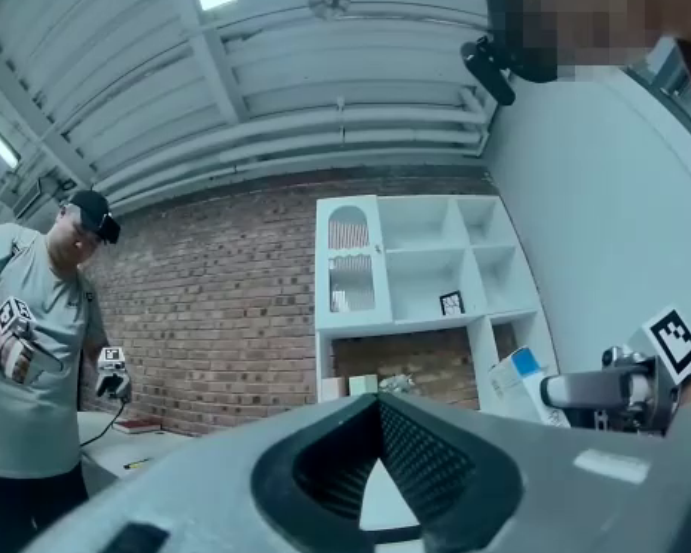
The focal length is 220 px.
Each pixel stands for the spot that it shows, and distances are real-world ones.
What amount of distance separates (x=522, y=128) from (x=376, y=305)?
153.0cm

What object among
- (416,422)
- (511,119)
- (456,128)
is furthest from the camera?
(456,128)

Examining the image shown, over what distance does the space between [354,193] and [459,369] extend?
50.54 inches

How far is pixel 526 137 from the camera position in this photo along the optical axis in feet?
3.458

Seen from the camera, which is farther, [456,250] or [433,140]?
[433,140]

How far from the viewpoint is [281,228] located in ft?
4.753

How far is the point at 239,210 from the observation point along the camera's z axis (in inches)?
61.28

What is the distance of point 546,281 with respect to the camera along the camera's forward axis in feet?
3.510

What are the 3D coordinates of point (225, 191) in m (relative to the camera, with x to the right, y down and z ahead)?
(-0.975, -0.690, 1.665)

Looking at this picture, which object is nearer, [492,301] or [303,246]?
[492,301]

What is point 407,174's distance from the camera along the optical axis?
5.140ft

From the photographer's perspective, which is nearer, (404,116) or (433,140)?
(404,116)

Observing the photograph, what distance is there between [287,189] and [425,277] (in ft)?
3.815

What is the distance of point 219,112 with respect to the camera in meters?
1.440

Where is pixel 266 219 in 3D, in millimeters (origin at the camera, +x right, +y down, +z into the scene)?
(-542, -394, 1495)

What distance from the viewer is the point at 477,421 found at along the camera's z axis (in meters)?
0.072

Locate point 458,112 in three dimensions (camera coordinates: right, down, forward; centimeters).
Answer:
(70.1, -107.4, 116.0)

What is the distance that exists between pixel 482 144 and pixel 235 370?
7.167 feet

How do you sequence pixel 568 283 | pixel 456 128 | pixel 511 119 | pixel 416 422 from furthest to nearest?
1. pixel 456 128
2. pixel 511 119
3. pixel 568 283
4. pixel 416 422

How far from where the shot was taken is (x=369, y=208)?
105.2cm

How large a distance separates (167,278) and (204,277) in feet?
1.123

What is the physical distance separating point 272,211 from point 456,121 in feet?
4.519

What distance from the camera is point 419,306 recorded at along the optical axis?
3.570 ft
